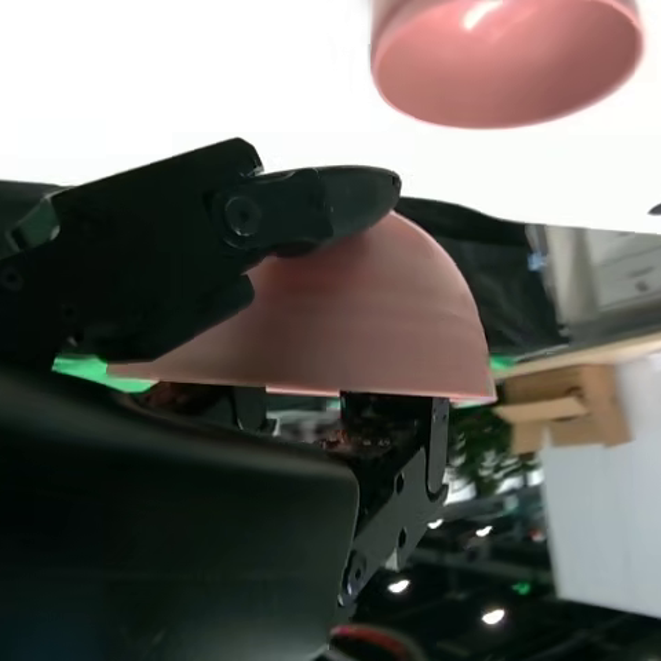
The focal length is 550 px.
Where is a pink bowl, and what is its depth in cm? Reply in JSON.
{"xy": [457, 62], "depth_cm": 30.6}
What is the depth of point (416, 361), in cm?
12.3
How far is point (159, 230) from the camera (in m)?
0.079
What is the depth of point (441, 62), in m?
0.303
